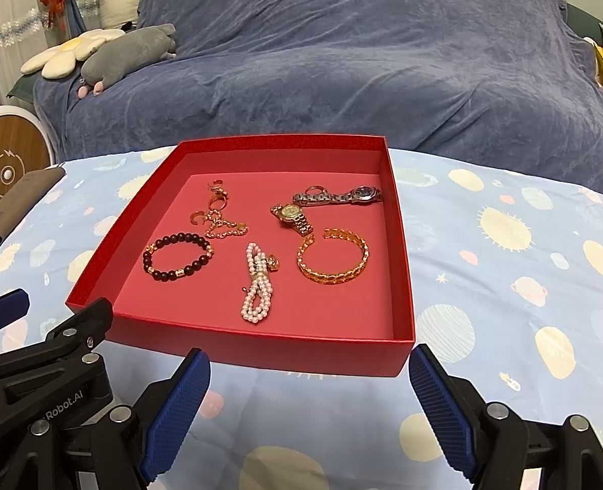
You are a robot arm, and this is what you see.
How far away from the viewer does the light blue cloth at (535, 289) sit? 22.2 cm from the camera.
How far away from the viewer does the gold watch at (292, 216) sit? 28.2 cm from the camera.
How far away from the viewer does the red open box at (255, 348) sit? 17.4 cm from the camera.
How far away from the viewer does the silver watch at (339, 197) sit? 31.4 cm from the camera.
